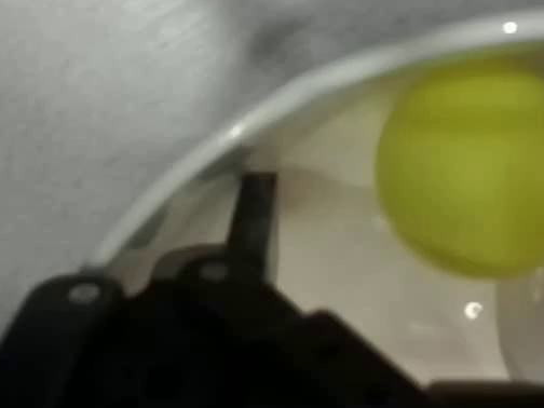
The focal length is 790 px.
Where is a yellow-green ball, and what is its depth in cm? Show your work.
Position in the image: (486, 166)
Edge pixels: (437, 266), (535, 70)
Span in the image = sqrt((535 - 437)^2 + (266 - 70)^2) = 219 px
Physical span ≈ 4.7 cm
Depth = focal length * physical span / span in the image = 790 * 4.7 / 219 = 17.0 cm
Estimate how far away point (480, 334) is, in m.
0.20
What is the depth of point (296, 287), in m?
0.19
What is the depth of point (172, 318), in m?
0.12
